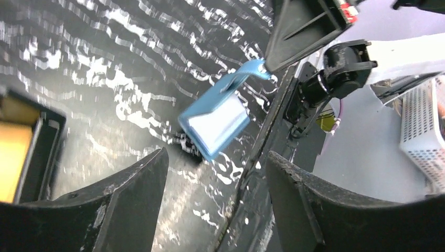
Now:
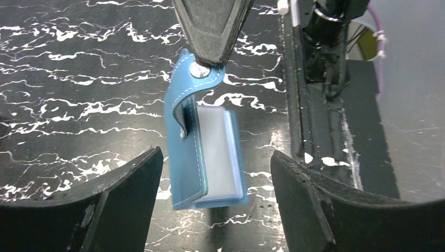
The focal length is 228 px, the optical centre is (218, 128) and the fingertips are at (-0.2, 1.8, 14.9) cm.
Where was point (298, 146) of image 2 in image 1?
[255, 153]
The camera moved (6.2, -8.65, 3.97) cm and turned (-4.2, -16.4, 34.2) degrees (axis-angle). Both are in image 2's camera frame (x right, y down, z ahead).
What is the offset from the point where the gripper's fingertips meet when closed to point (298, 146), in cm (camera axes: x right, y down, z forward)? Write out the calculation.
Same point in image 1: (255, 153)
Lens distortion: small
Corrected for the turn = (255, 153) rotated by (4.2, 16.4, -34.2) degrees = (327, 91)
Parallax in y = 91 - 146 = -55 px
Pixels from centre = 91 - 128 = -37 px
Depth = (focal length * move down - pixels from centre * move ahead) / parallax = (228 * (-8.65) - (-37) * 3.97) / (-55) = (-1972.2 - (-146.89)) / (-55) = -1825.31 / (-55) = 33.2 cm
Right of the camera = (x - centre x) * depth / focal length = (298 - 218) * 33.2 / 228 = 11.6 cm
Down from the camera = (y - centre y) * depth / focal length = (146 - 128) * 33.2 / 228 = 2.6 cm
Offset = (right, down, depth) - fingertips = (11.6, 2.6, 33.2) - (-0.2, 1.8, 14.9) = (11.8, 0.8, 18.3) cm
If I closed now, would that point be between the fingertips? no
